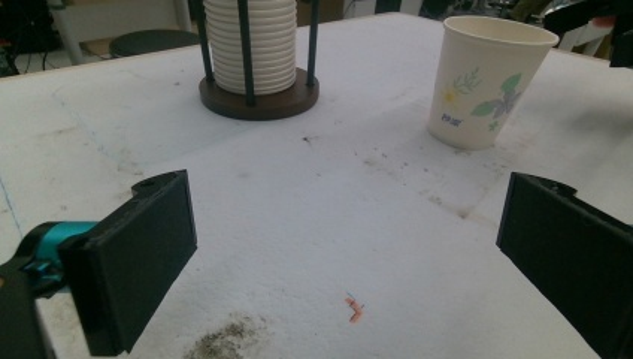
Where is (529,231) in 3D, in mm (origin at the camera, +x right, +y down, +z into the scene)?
(53, 13, 81)

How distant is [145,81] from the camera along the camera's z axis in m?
0.310

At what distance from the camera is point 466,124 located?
0.777 ft

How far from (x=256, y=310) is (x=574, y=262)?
11.0 centimetres

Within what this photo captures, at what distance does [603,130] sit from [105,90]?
45.1 centimetres

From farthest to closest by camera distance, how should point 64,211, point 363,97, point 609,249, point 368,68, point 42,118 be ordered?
point 368,68 → point 363,97 → point 42,118 → point 64,211 → point 609,249

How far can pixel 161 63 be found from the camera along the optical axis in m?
0.350

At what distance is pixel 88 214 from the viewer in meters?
0.170

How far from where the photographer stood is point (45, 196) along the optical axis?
179 mm

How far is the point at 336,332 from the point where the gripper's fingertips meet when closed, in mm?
56

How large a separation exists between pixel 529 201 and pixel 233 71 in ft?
0.775

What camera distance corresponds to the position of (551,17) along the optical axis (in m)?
0.301

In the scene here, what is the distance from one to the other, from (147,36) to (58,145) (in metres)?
1.141

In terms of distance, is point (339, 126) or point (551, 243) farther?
point (339, 126)

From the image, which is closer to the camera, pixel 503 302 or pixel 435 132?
pixel 503 302

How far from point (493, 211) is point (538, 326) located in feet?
0.238

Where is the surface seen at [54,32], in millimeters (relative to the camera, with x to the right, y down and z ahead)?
(-1625, -909, 1992)

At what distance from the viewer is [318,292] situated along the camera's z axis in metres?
0.143

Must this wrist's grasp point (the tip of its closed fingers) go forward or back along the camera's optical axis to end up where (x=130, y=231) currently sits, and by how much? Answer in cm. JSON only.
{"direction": "back", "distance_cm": 4.6}

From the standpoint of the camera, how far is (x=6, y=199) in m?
0.175

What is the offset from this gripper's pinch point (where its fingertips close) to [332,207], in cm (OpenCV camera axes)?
(-0.1, 0.9, 7.4)

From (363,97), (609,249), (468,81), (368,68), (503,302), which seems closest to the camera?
(609,249)

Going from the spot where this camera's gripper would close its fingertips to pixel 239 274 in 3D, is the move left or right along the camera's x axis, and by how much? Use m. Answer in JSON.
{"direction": "left", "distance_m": 0.045}

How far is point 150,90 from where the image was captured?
0.969 feet

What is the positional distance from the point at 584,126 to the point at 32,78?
513 millimetres

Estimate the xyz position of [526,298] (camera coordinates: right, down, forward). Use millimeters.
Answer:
(96, 55, 147)

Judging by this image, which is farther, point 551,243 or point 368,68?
point 368,68
